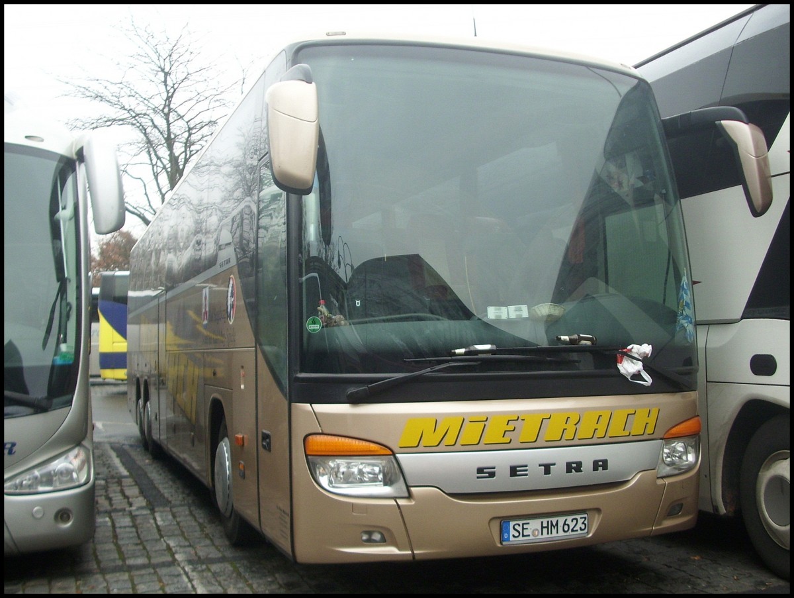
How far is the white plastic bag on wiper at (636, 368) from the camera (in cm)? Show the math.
Opposite edges: (644, 343), (644, 386)
Real size: about 24.2 cm
Size in the image = 386 - 343 = 43 px
Focal length: about 830 px
Distance = focal length * real size / size in the image = 830 * 24.2 / 43 = 467.1 cm
